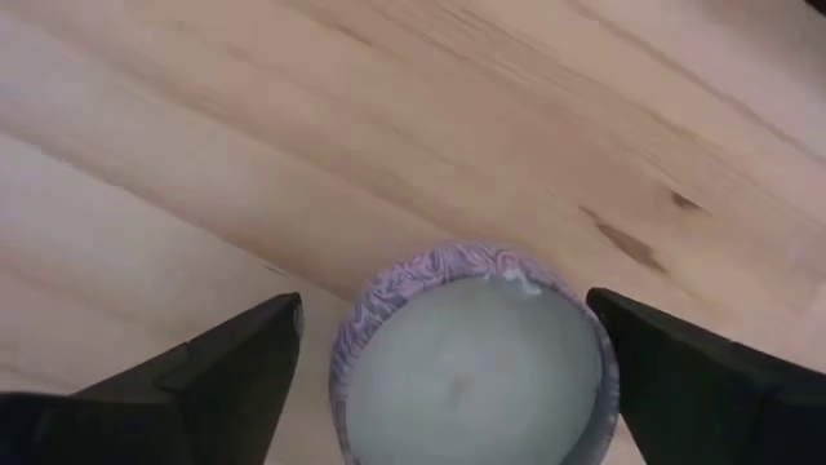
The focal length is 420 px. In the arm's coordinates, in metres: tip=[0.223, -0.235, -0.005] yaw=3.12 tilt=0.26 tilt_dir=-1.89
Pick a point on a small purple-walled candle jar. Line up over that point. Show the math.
Small purple-walled candle jar: at (471, 354)
Where the gripper would land: (450, 306)
Error right in the picture ≈ 0.003 m
Error up in the picture ≈ -0.007 m
Picture right, in the arm's axes = (cos(yaw), sin(yaw)) = (cos(3.12), sin(3.12)) = (-1.000, 0.022)
Picture up, in the arm's axes = (-sin(yaw), cos(yaw)) = (-0.022, -1.000)
Move = error right × picture right + error up × picture up = 0.003 × (-1.000, 0.022) + (-0.007) × (-0.022, -1.000) = (-0.003, 0.007) m
Goal = tip + move = (0.223, -0.235) + (-0.003, 0.007) = (0.220, -0.228) m
Length of the move = √((-0.003)² + 0.007²) = 0.008 m
Lined up to begin with (within 0.02 m)? 0.008 < 0.02, so yes
